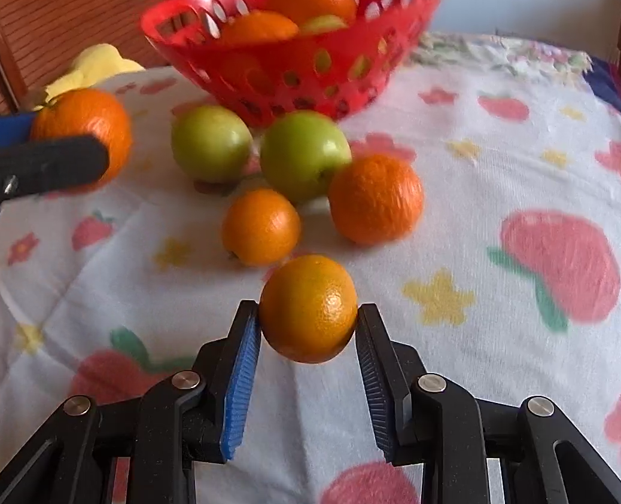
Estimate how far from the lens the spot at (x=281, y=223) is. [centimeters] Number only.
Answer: 16.9
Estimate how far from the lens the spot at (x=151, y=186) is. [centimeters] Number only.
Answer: 24.5
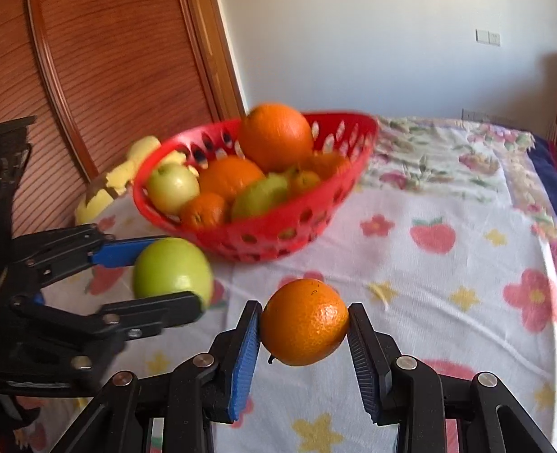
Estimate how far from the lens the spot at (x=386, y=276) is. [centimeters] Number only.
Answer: 22.4
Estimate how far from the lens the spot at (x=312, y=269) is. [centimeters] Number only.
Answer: 25.0
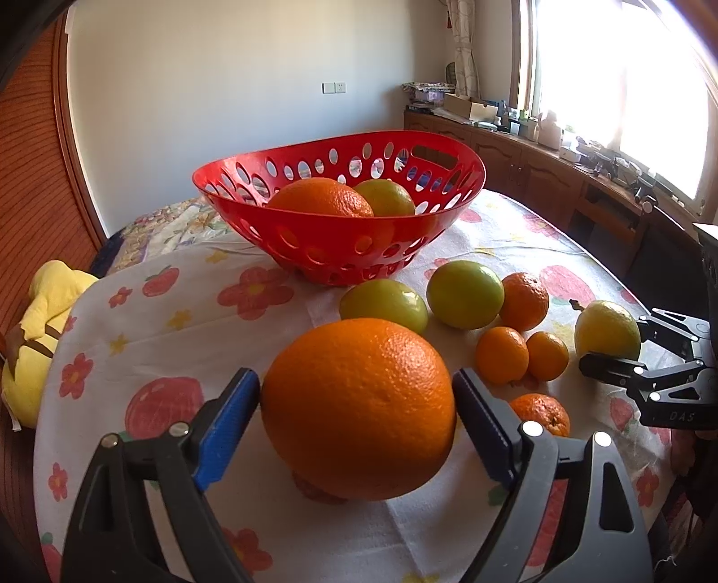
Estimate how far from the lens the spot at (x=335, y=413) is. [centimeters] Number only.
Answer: 7.9
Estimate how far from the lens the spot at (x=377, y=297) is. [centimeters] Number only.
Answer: 15.6
